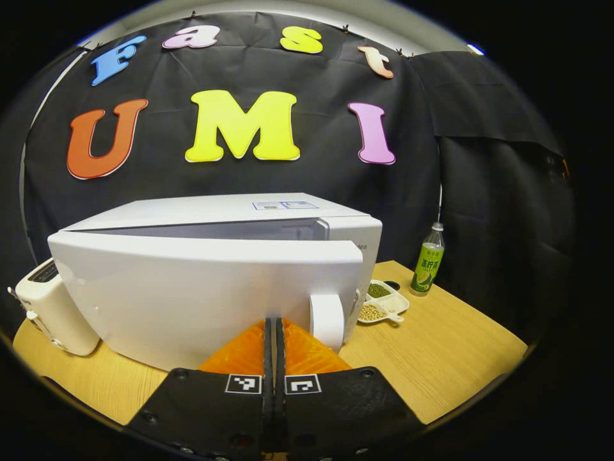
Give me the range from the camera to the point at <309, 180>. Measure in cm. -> about 62.1 cm
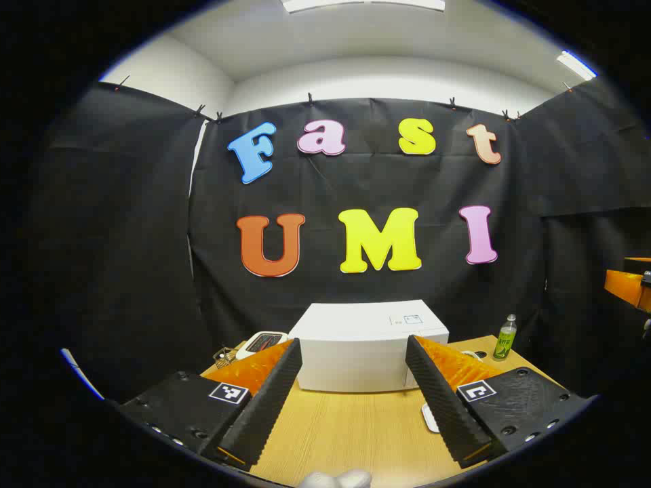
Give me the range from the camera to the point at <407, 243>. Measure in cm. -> about 84.4 cm
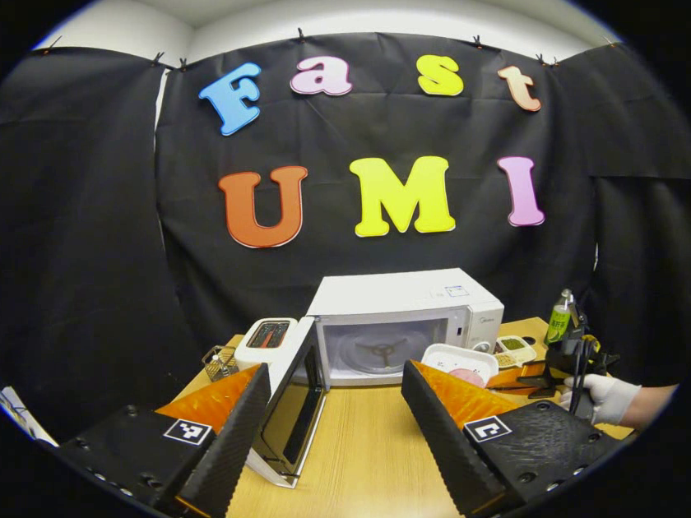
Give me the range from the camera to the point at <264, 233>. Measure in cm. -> about 83.3 cm
